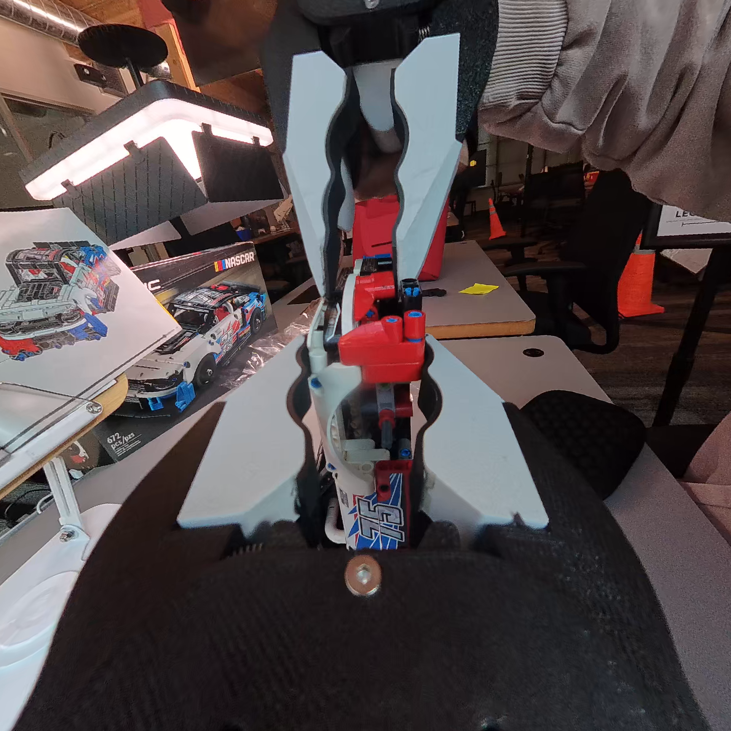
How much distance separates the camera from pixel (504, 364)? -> 564 mm
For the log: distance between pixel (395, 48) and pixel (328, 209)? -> 77 mm
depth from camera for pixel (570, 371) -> 512 mm
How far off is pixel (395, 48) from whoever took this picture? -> 133 mm
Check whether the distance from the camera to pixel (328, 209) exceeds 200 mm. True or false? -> false
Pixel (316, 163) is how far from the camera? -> 129 mm
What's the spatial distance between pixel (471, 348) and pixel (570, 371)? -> 179 mm
